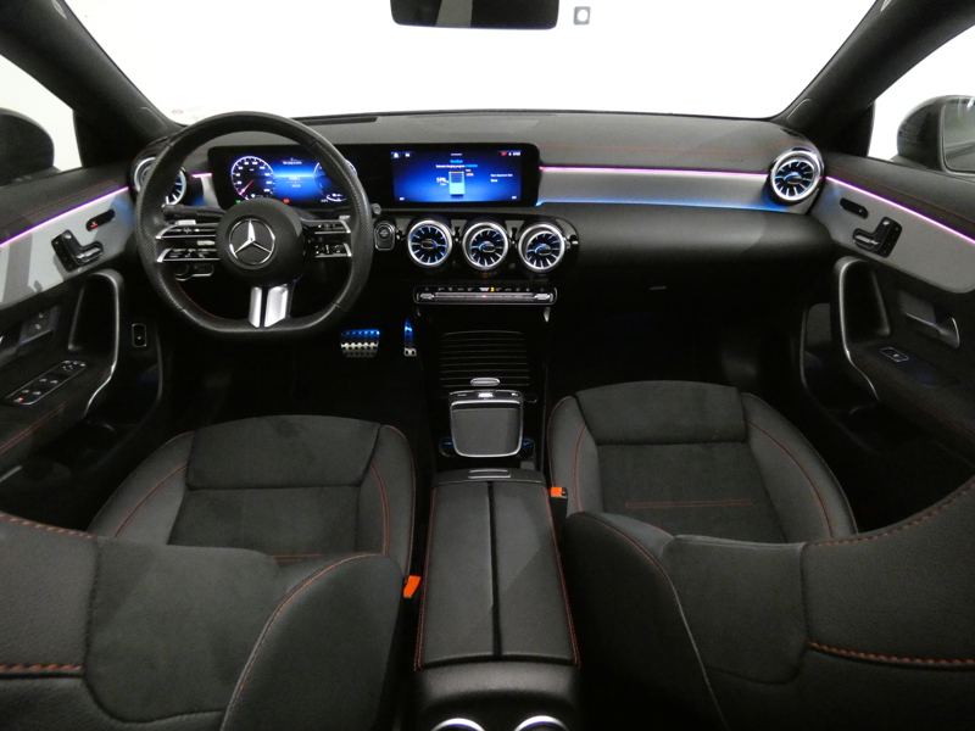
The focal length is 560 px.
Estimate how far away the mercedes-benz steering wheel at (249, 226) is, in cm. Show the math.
Endpoints: (135, 226), (373, 226)
True span ≈ 38.3 cm
Span in the image = 373 − 135 = 238 px
Distance = focal length × true span / span in the image = 560 × 38.3 / 238 = 90.1 cm
